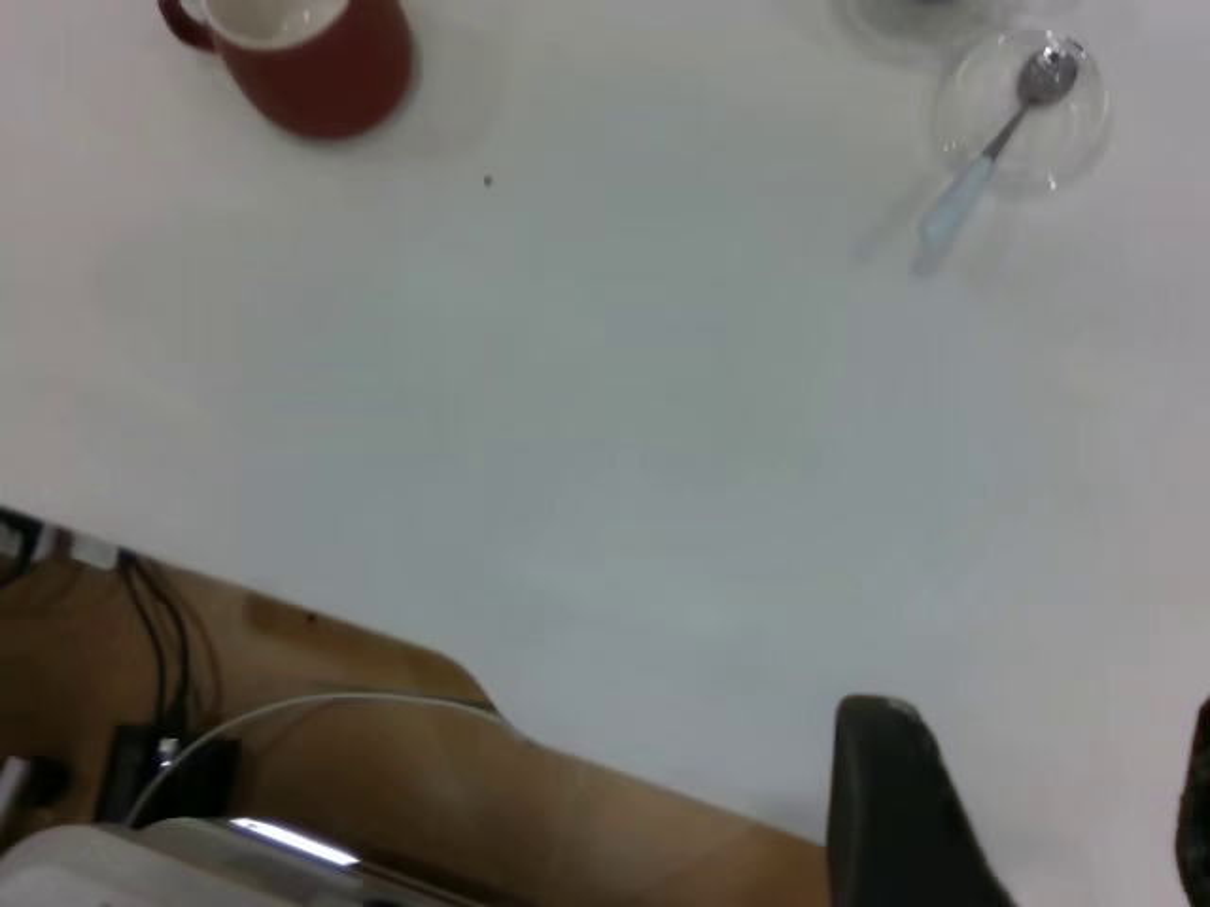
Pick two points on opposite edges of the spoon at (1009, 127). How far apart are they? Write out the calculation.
Actual size ~ 12.0 cm
Endpoints: (924, 241), (1066, 52)
Size in the image = sqrt((1066 - 924)**2 + (241 - 52)**2) = 236 px
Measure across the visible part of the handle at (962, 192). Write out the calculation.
Actual size ~ 5.2 cm
Endpoints: (928, 244), (986, 157)
Size in the image = sqrt((986 - 928)**2 + (244 - 157)**2) = 105 px
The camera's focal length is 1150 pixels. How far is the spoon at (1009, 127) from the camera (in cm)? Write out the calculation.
Depth = focal length * actual size / size in the image = 1150 * 12.0 / 236 = 58.5 cm
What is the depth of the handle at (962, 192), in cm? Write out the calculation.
Depth = focal length * actual size / size in the image = 1150 * 5.2 / 105 = 57.0 cm
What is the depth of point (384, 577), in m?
0.55
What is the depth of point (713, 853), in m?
1.28
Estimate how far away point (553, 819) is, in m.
1.30
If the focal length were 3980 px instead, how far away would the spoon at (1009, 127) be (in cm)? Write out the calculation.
Depth = focal length * actual size / size in the image = 3980 * 12.0 / 236 = 202.4 cm
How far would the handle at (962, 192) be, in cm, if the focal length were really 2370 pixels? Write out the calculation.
Depth = focal length * actual size / size in the image = 2370 * 5.2 / 105 = 117.4 cm
